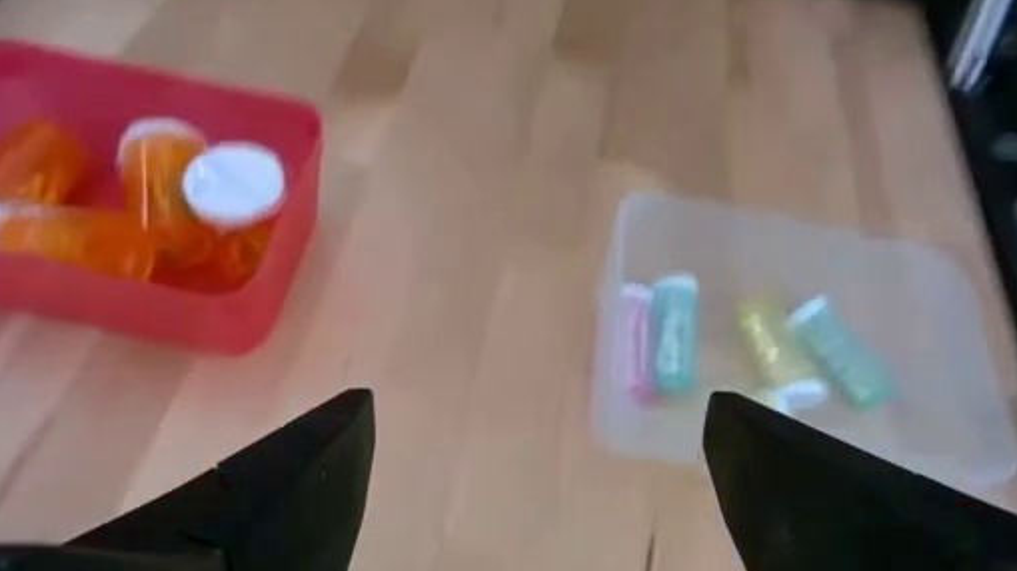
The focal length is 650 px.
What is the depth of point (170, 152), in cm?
33.2
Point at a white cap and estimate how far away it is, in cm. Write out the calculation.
Position in the image: (232, 178)
Edges: (182, 185), (284, 185)
Span in the image = 284 - 182 = 102 px
Physical span ≈ 4.6 cm
Distance = focal length · physical span / span in the image = 650 · 4.6 / 102 = 29.3 cm
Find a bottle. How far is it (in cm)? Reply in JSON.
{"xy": [32, 166], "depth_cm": 33.1}
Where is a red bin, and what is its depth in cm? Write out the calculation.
Position in the image: (10, 84)
Edges: (52, 317), (103, 62)
Span in the image = √((103 - 52)² + (317 - 62)²) = 260 px
Physical span ≈ 13.5 cm
Distance = focal length · physical span / span in the image = 650 · 13.5 / 260 = 33.8 cm
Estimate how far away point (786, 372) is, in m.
0.353
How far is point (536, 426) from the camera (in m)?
0.333
